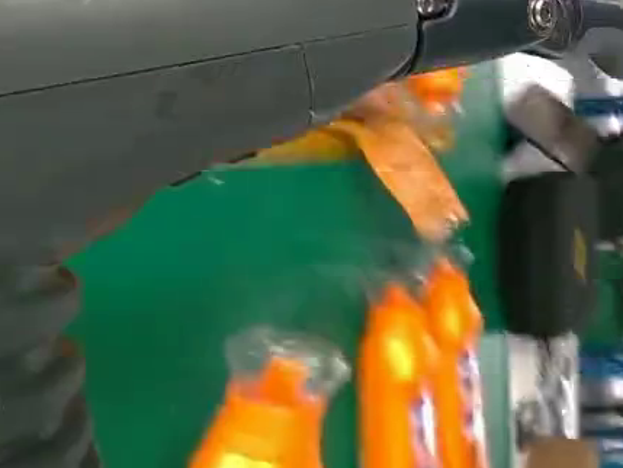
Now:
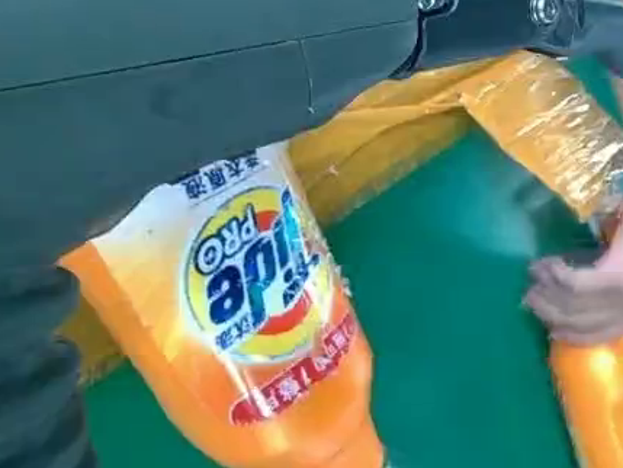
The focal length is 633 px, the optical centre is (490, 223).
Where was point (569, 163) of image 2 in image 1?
[414, 204]
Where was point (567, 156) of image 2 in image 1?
[413, 199]
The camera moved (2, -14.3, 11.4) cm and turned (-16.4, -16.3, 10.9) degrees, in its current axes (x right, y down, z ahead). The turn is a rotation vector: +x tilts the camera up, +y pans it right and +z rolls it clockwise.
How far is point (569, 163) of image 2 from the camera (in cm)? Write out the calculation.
Same point in image 1: (414, 204)
Lens distortion: small
Corrected for the turn = (414, 204) rotated by (16.4, 16.3, -10.9) degrees = (576, 13)
Disparity in y = 13 - 163 = -150 px
Pixels from centre = 13 - 223 = -210 px
Depth = (focal length × move down - pixels from centre × move ahead) / disparity = (633 × (-14.3) - (-210) × 11.4) / (-150) = (-9051.9 - (-2394)) / (-150) = -6657.9 / (-150) = 44.4 cm
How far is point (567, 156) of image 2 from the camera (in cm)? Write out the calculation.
Same point in image 1: (413, 199)
Lens distortion: small
Corrected for the turn = (413, 199) rotated by (16.4, 16.3, -10.9) degrees = (574, 8)
Disparity in y = 8 - 156 = -148 px
Pixels from centre = 8 - 223 = -215 px
Depth = (focal length × move down - pixels from centre × move ahead) / disparity = (633 × (-14.3) - (-215) × 11.4) / (-148) = (-9051.9 - (-2451)) / (-148) = -6600.9 / (-148) = 44.6 cm
